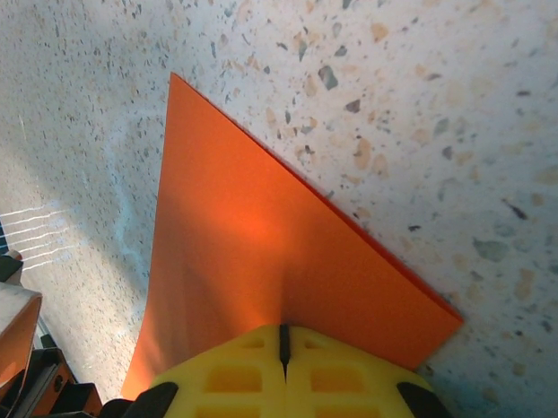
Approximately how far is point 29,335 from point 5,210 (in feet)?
1.588

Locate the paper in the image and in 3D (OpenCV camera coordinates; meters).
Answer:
[254, 255], at (-0.007, 0.013, 0.095)

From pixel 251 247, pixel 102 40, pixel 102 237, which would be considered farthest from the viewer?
pixel 102 237

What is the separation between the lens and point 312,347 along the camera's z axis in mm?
76

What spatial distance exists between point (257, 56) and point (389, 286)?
0.055m

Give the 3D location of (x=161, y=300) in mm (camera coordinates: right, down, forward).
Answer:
(-51, 40, 152)

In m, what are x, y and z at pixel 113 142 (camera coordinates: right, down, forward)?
(-0.069, -0.028, 0.146)

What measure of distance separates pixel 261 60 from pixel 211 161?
33 millimetres

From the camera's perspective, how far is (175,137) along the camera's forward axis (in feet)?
0.356

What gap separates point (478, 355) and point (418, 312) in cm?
1.1

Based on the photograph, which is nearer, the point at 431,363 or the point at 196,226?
the point at 431,363

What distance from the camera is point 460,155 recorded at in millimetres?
52

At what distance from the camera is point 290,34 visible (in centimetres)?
6.9

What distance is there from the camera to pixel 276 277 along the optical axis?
0.091m

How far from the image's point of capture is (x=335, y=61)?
63 millimetres

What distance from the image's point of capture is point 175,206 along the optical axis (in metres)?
0.120

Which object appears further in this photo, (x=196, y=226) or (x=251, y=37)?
(x=196, y=226)

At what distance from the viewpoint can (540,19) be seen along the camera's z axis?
4.2 cm
